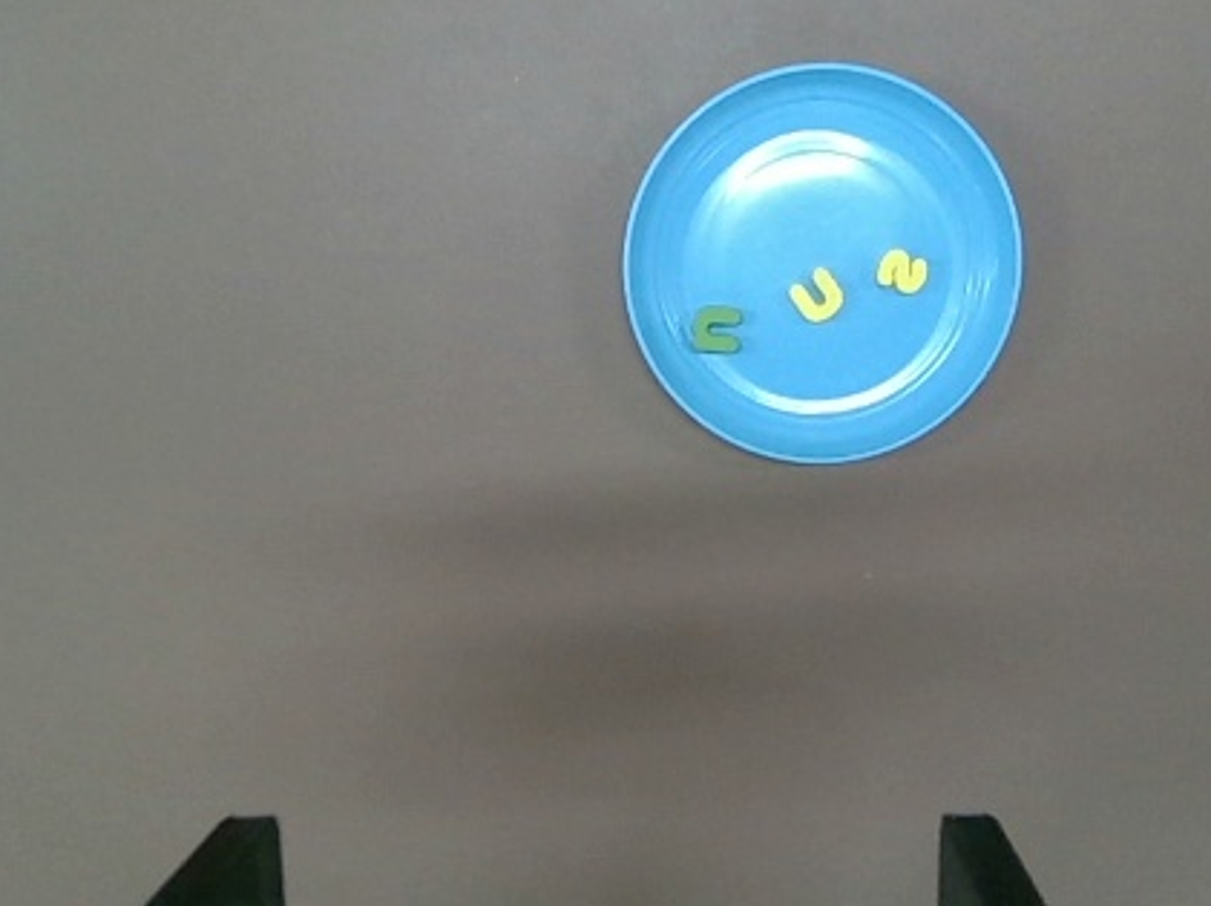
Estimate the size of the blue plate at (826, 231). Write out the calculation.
Physical size ≈ 19.6 cm
Opposite edges: (822, 64), (822, 461)
Apparent size = 461 - 64 = 397 px
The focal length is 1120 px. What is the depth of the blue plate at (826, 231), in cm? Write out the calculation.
Depth = focal length · physical size / apparent size = 1120 · 19.6 / 397 = 55.3 cm
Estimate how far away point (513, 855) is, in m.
0.632
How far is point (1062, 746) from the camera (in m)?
0.618
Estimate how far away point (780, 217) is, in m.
0.565
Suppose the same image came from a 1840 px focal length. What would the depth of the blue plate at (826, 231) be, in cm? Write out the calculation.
Depth = focal length · physical size / apparent size = 1840 · 19.6 / 397 = 90.8 cm
